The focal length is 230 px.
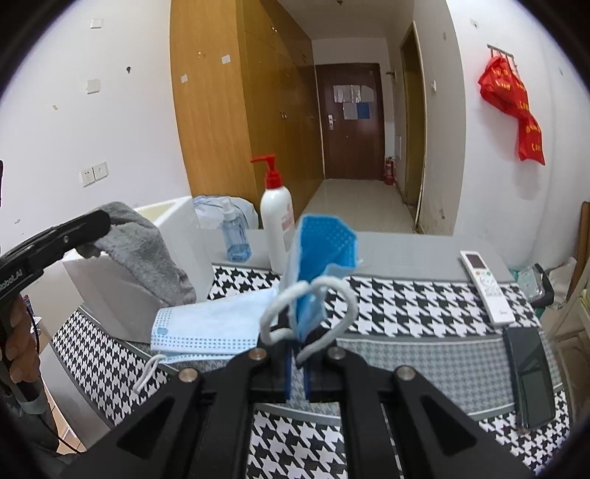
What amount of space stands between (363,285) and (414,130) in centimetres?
255.6

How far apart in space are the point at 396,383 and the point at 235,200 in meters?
1.513

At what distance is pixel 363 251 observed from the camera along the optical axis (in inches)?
16.92

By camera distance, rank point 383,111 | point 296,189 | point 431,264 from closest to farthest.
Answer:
point 431,264
point 296,189
point 383,111

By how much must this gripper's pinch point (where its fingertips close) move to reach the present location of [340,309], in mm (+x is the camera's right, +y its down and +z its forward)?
(63, 47, 181)

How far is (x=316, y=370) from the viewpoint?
74mm

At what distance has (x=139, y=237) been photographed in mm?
138

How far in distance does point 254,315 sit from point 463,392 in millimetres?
248

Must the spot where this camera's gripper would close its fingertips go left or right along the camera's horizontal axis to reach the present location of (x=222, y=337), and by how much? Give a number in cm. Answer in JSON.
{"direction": "left", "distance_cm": 4.5}

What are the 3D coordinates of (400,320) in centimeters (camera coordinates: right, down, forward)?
(14.4, 9.5, 27.7)

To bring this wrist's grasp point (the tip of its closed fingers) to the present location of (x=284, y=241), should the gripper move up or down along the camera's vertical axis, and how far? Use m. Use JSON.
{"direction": "up", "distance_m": 0.052}

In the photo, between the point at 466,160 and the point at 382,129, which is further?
the point at 382,129

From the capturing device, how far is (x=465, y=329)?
0.771 feet

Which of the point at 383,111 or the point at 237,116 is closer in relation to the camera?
the point at 237,116

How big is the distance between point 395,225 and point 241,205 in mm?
1519

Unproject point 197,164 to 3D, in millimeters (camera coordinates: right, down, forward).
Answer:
(-718, -636, 1462)

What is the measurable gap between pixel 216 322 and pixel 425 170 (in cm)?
205.2

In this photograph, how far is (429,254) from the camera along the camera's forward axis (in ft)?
1.290

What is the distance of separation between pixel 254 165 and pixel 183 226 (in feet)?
4.040

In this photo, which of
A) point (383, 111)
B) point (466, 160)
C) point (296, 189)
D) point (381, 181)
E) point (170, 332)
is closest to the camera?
point (170, 332)

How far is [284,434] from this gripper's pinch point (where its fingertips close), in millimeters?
150

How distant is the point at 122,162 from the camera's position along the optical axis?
963mm

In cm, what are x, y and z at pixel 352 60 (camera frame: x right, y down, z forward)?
(90.9, -302.0, 253.5)

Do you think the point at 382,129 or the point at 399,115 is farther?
the point at 382,129

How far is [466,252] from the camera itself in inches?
13.93

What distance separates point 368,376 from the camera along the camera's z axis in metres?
0.064

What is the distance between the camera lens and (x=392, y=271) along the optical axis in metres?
0.366
